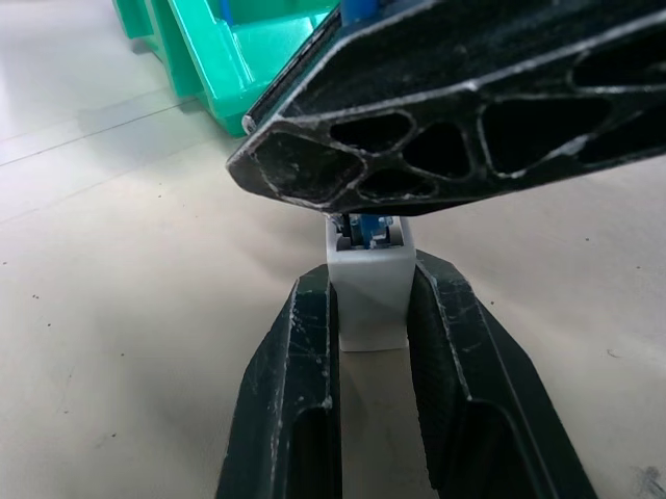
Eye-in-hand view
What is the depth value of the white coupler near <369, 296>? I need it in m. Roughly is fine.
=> Approx. 0.09 m.
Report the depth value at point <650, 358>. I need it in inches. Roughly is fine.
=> Approx. 4 in.
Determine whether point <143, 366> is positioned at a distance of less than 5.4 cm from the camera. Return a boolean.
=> False
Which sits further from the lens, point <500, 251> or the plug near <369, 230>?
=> Point <500, 251>.
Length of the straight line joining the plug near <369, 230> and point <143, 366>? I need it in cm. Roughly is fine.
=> Approx. 7 cm.
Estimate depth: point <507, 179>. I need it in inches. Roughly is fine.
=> Approx. 2 in.
